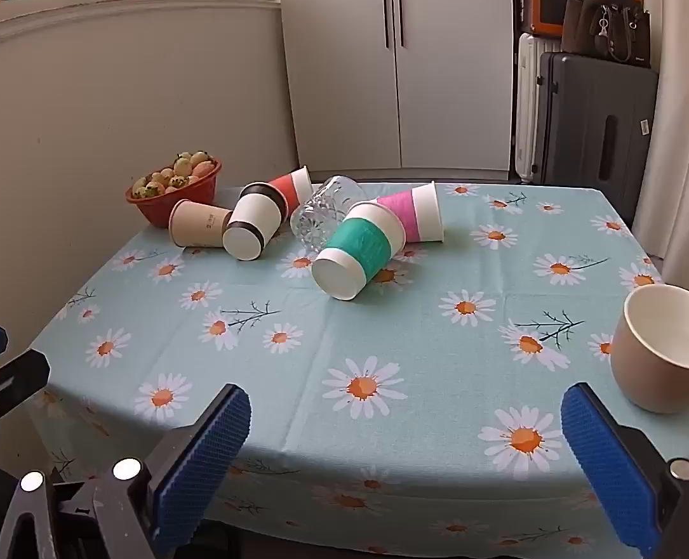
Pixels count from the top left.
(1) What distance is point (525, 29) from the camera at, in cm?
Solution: 117.4 centimetres
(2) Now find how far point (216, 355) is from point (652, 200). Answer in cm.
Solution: 128.1 centimetres
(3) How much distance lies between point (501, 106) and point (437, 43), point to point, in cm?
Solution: 39.2 centimetres
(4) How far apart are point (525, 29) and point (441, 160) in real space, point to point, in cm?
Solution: 72.1 centimetres
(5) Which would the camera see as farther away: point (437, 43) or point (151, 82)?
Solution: point (437, 43)
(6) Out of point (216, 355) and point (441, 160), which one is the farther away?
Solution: point (441, 160)
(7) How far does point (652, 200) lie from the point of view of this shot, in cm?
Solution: 93.9 centimetres
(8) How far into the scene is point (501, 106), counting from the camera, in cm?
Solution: 146.1 centimetres
